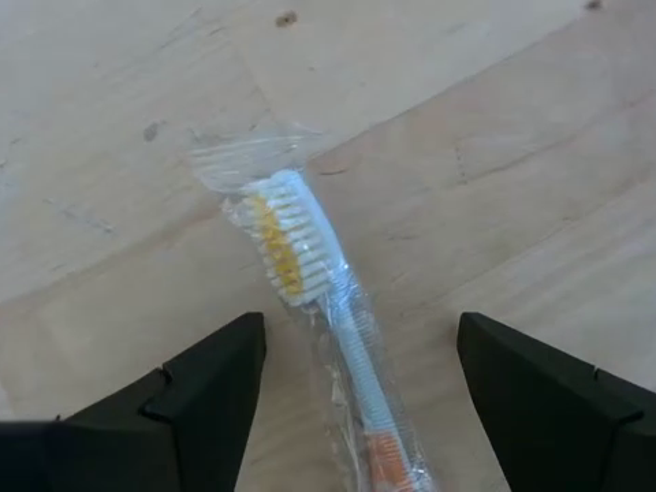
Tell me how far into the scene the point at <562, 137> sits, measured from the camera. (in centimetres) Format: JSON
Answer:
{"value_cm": 11.6}
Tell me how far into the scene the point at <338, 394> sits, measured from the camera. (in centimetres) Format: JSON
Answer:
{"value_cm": 10.5}
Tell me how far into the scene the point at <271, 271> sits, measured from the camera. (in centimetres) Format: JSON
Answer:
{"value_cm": 10.6}
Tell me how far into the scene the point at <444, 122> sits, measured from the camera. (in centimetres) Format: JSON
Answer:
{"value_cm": 11.5}
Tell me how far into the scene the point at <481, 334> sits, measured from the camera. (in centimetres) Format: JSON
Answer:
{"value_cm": 9.3}
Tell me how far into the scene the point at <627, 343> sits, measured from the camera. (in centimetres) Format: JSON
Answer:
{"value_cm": 11.3}
